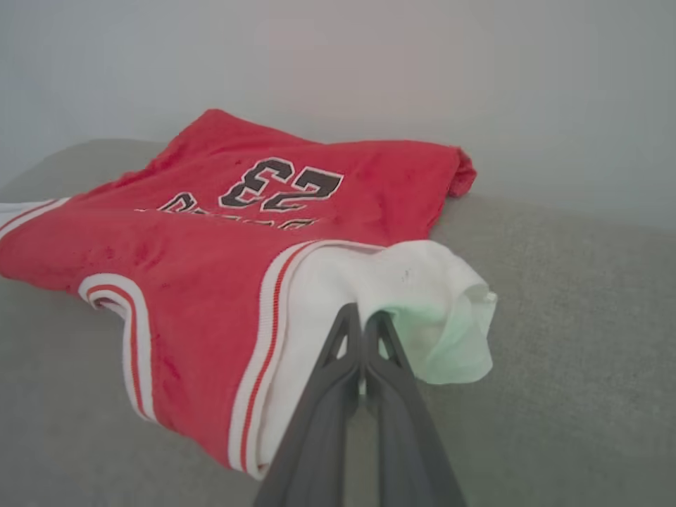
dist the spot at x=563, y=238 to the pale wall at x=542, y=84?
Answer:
The distance is about 7.3 in.
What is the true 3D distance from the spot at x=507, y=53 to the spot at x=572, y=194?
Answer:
Roughly 7.5 in.
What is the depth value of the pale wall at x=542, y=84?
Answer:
The pale wall at x=542, y=84 sits about 13.3 in away.
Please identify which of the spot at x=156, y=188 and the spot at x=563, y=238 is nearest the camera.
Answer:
The spot at x=563, y=238 is the nearer one.
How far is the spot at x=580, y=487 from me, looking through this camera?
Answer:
Somewhere near 6.0 in.
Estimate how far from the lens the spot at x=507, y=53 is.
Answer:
I'd estimate 13.1 in.
